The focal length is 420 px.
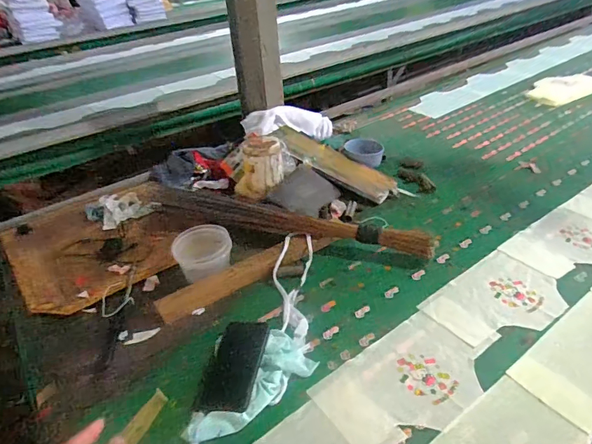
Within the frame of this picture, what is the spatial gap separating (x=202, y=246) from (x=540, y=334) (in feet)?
2.090

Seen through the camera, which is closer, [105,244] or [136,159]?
[105,244]

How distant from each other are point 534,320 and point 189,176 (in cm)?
93.4

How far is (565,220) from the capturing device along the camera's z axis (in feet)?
3.146

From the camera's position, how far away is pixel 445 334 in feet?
2.350

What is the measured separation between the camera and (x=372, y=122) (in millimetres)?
1489

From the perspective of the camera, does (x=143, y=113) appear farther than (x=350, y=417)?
Yes

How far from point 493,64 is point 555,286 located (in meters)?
1.663

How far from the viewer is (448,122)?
1510 millimetres

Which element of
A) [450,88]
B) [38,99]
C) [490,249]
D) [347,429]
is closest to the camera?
[347,429]

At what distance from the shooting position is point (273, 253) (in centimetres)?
89.0

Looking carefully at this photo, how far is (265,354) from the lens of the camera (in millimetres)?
688

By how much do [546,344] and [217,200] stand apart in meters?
0.734

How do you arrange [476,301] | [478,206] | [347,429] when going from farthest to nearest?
[478,206] > [476,301] > [347,429]

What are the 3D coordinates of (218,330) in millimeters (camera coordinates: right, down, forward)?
(-140, 196, 754)

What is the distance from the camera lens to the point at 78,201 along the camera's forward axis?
3.717 feet

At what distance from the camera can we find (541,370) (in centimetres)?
65.4

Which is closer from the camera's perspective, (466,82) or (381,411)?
(381,411)

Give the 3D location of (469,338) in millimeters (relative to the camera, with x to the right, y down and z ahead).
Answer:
(292, 197, 708)

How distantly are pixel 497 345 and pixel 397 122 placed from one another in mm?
985

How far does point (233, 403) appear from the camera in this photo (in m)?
0.638

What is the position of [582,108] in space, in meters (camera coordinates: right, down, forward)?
(0.999, -0.397, 1.465)

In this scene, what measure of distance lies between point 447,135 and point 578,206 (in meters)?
0.500
